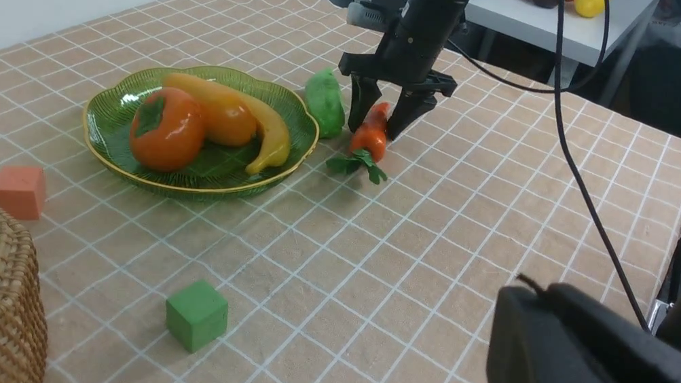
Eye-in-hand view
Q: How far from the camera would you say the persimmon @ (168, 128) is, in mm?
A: 619 millimetres
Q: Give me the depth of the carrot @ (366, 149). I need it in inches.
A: 27.4 inches
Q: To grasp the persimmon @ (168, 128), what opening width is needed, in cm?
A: 7.6 centimetres
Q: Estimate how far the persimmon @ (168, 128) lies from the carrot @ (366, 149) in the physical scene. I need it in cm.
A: 22.4 centimetres
